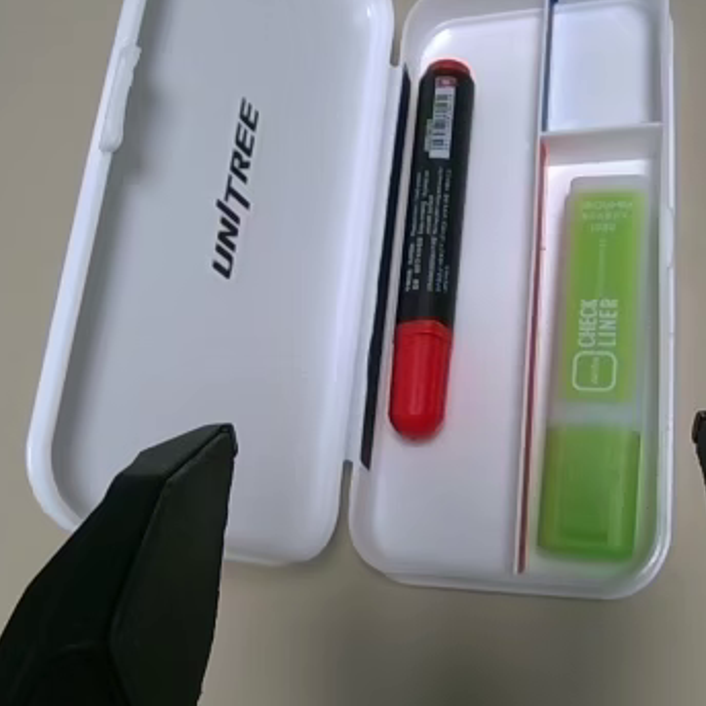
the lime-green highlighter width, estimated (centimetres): 2.4
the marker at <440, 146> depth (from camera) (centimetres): 25.5
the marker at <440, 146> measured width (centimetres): 1.7
